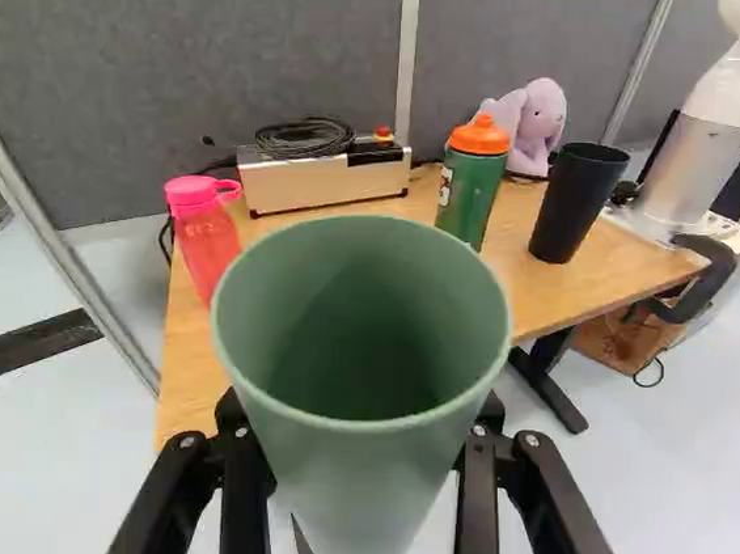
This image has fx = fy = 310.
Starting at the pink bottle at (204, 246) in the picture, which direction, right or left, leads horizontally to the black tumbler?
right
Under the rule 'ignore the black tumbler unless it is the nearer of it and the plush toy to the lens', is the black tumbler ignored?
no
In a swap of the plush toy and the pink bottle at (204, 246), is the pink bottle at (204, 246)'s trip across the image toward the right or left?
right
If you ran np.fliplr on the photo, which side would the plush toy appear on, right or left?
left
